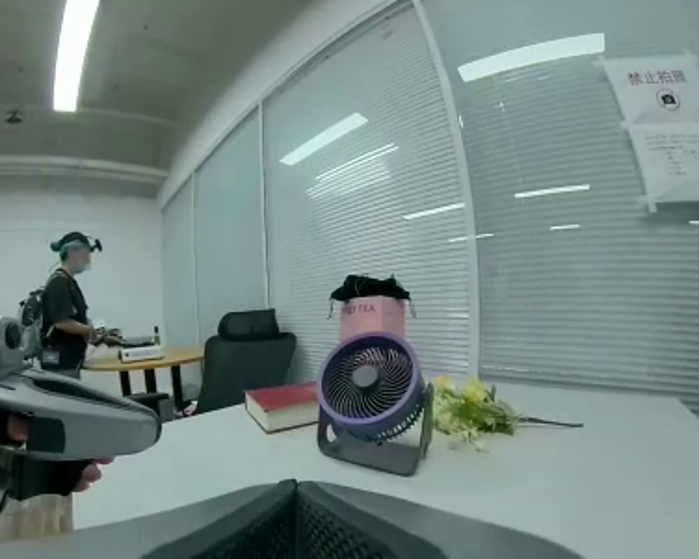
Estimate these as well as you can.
So how far away from us is pixel (192, 103) in this picture? Roughly is fine.
About 2.5 metres

Depth-wise, pixel (495, 130) or pixel (268, 201): which comes first?
Pixel (495, 130)

Tell me if pixel (197, 333) is nearer to the camera than 1 metre. Return a boolean.
False

Estimate how far from the lens pixel (287, 442) is. Roughly is fine.
About 0.4 metres

Looking at this photo, what's the depth of pixel (448, 119)? Roughly is fine.
About 1.0 metres

the camera and pixel (231, 379) more than 2.7 metres apart? Return a boolean.
False

